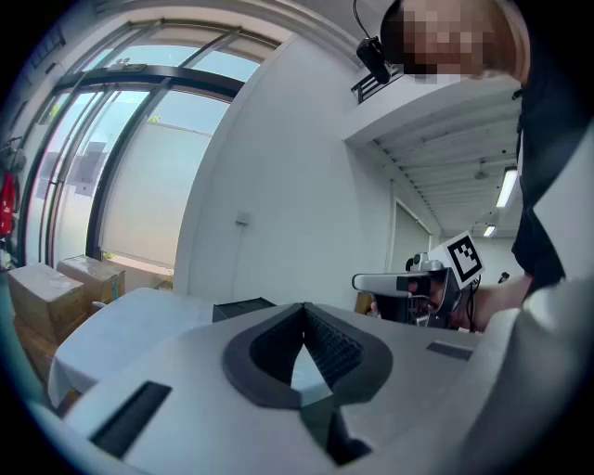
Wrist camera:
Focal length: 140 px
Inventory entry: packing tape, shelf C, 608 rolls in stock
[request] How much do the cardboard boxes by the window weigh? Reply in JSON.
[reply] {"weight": null, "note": "can't tell from the photo"}
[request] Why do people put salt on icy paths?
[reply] Salt lowers the freezing point of water, which helps melt the ice and makes the path less slippery.
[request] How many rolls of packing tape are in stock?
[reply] There are 608 rolls of packing tape in stock.
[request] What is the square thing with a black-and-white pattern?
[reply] It is a printed fiducial marker, like an ArUco tag.
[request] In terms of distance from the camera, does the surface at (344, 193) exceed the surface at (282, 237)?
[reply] Yes
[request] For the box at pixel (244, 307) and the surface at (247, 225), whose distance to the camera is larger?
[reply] The surface at (247, 225)
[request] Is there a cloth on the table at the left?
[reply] Yes, a pale one.
